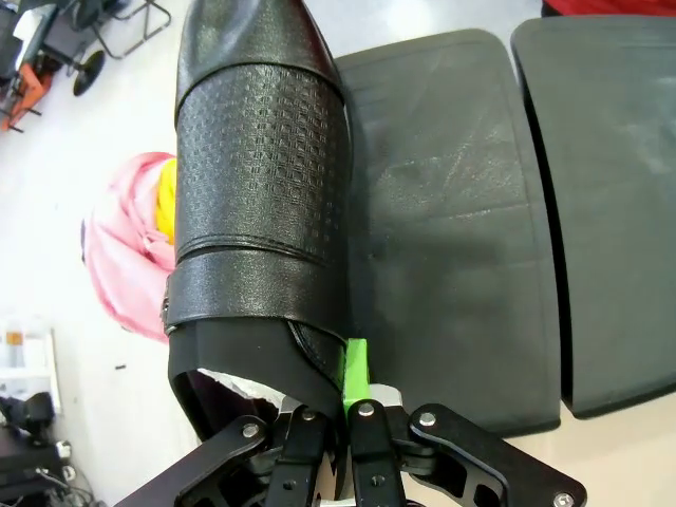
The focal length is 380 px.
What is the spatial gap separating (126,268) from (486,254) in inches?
23.69

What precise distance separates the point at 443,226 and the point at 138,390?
1.806 m

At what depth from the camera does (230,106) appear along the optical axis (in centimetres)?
12.0

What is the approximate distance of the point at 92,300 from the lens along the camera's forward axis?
174.5 centimetres

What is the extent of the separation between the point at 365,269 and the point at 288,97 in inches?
5.13

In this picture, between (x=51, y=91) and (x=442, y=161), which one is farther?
(x=51, y=91)

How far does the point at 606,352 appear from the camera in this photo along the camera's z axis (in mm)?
194

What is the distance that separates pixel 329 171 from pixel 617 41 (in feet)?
0.714

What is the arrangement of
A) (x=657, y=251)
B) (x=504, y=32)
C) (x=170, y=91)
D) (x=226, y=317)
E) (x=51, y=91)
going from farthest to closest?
(x=51, y=91), (x=170, y=91), (x=504, y=32), (x=657, y=251), (x=226, y=317)

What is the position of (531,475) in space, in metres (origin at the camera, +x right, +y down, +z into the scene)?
(0.045, 0.050, 0.071)

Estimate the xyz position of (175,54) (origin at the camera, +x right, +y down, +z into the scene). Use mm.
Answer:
(-885, -1115, 1752)

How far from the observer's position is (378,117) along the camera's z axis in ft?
0.719

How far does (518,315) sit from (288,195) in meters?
0.160

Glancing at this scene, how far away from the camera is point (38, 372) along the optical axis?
5.538 feet

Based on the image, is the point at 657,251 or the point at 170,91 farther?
the point at 170,91

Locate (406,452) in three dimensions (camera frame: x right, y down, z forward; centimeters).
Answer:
(1.9, 5.4, 9.8)

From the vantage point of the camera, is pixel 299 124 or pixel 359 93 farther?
pixel 359 93

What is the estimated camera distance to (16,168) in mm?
2291

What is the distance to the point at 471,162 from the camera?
207 millimetres

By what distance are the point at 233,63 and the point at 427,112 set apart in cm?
12.8

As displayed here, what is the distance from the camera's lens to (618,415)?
23.7 cm

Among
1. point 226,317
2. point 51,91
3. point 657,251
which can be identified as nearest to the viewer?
point 226,317

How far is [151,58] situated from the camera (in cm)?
182.3
